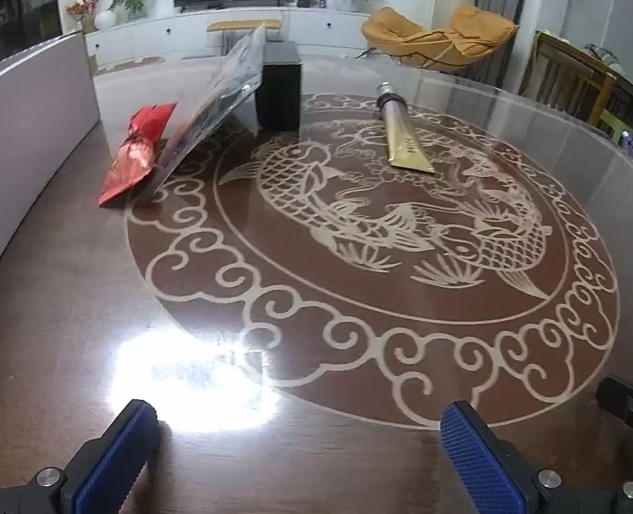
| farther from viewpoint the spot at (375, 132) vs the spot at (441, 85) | The spot at (441, 85). |
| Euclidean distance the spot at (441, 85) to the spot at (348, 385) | 44.6 centimetres. |
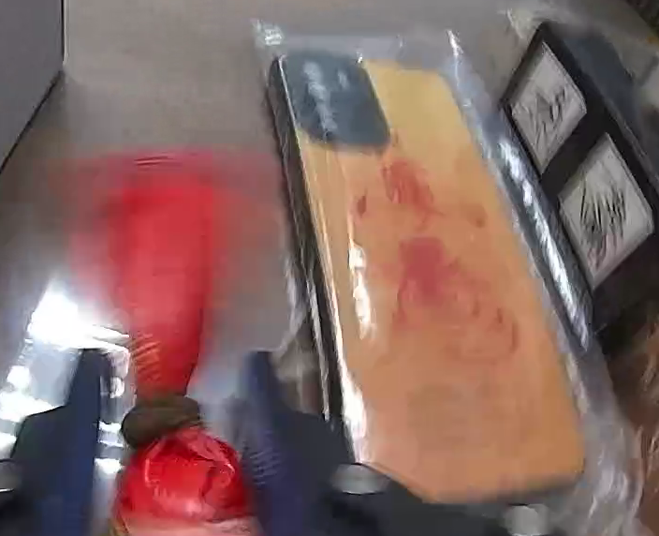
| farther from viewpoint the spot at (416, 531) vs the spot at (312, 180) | The spot at (312, 180). |
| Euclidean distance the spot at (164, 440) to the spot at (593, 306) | 12.3 centimetres. |
